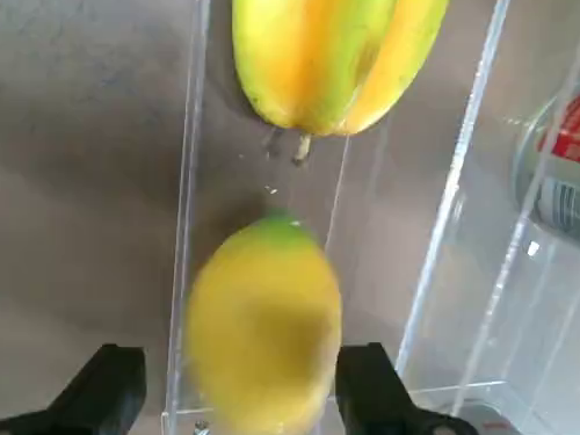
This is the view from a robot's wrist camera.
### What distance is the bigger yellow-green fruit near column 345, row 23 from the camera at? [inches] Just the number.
4.9

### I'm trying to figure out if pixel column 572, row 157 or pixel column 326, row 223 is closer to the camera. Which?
pixel column 572, row 157

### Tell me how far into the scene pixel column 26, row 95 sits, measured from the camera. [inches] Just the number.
6.3

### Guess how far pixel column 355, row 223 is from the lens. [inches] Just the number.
8.9

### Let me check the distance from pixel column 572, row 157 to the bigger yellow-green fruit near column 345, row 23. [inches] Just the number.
2.8

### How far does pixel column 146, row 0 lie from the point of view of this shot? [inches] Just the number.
6.3

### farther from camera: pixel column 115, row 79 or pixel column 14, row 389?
pixel column 14, row 389

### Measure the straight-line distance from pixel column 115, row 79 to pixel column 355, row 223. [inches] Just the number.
5.0

